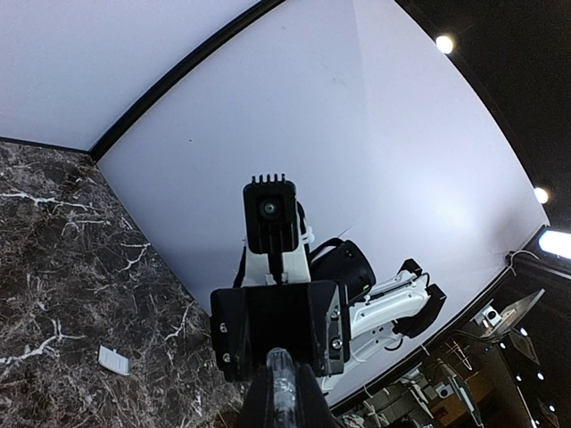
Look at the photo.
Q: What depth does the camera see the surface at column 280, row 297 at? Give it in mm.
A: 206 mm
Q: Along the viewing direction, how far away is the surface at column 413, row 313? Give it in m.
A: 0.416 m
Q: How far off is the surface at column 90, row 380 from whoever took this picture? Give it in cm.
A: 30.3 cm
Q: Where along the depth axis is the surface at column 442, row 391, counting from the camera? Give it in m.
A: 0.776 m
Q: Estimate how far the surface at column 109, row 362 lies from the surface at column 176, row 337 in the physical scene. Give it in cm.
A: 19.0 cm
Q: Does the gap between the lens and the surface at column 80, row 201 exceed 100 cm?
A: No
